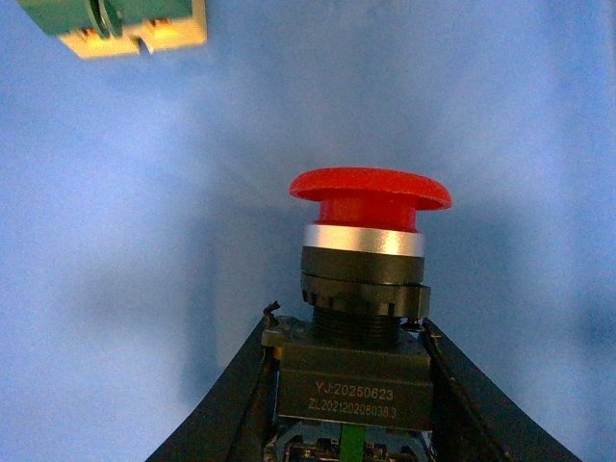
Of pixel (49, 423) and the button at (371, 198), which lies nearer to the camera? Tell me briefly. The button at (371, 198) is in front.
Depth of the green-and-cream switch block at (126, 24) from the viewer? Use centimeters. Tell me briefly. Roughly 11.0 centimetres from the viewpoint.
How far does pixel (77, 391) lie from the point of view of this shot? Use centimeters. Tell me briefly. It's about 12.1 centimetres away.
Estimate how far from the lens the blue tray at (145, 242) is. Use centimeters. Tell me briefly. The depth is 12.4 centimetres.
